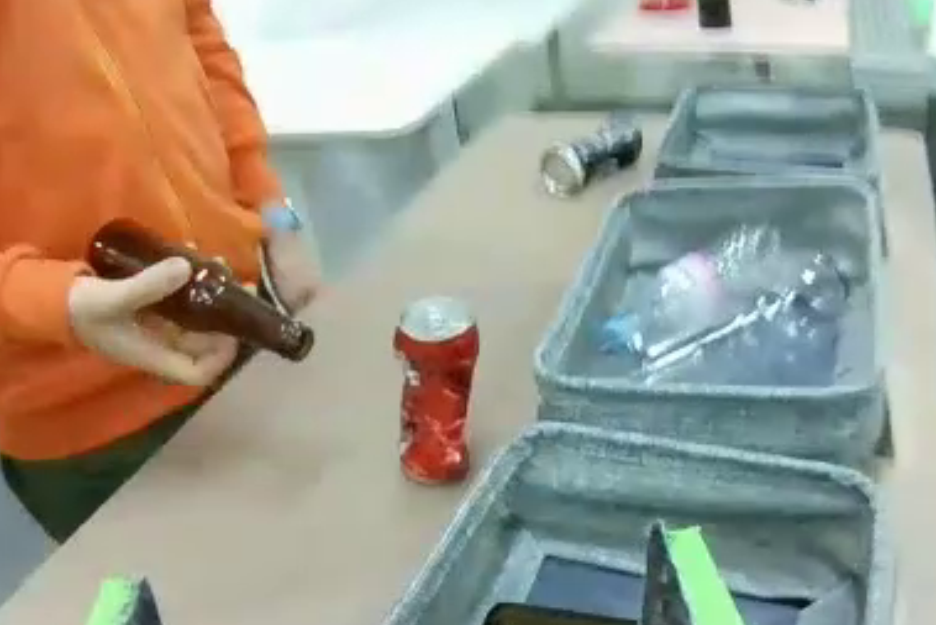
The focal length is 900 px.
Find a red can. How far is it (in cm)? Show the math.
Pixel: (435, 389)
Edge pixels: (435, 297), (435, 485)
Size in pixels = 485 − 297 = 188 px
Real size ≈ 13.0 cm
Distance from the camera = focal length × real size ÷ size in pixels = 900 × 13.0 ÷ 188 = 62.2 cm
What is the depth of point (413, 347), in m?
0.564
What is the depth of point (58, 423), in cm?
82.5
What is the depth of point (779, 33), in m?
1.781
